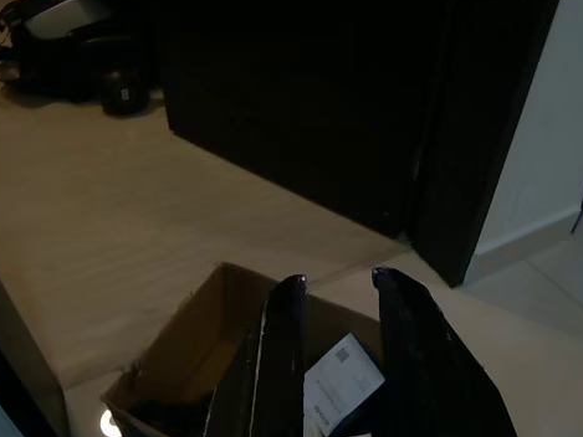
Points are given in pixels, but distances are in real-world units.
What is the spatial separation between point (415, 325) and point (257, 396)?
2.8 centimetres

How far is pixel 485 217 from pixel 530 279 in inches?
8.18

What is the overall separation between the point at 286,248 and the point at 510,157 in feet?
1.53

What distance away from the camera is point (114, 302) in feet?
3.05

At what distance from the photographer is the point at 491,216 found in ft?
2.92

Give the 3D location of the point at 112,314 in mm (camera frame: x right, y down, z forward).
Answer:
(-321, 173, 911)

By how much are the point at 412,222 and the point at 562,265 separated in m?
0.32

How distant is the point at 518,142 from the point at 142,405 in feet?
2.21

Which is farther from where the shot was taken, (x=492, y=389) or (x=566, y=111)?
(x=566, y=111)

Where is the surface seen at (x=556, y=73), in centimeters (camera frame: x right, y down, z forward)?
(39.0, -21.3, 72.6)

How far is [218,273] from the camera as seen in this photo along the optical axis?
77.9cm

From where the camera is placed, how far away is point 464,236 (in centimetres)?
90.4

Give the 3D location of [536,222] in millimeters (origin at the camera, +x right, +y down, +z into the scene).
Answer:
(480, 9, 980)

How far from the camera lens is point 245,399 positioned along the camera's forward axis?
0.243 feet

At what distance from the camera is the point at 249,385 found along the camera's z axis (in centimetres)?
7.6

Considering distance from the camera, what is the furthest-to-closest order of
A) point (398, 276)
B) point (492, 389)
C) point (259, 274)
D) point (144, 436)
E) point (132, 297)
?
point (132, 297), point (259, 274), point (144, 436), point (398, 276), point (492, 389)

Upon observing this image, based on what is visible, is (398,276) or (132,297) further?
(132,297)

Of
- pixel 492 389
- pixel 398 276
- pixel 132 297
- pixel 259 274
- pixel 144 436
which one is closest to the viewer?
pixel 492 389

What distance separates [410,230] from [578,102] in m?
0.39

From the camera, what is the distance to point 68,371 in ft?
2.72

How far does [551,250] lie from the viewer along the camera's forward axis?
1.05 meters

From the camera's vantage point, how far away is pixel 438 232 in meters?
0.96

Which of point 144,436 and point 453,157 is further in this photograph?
point 453,157
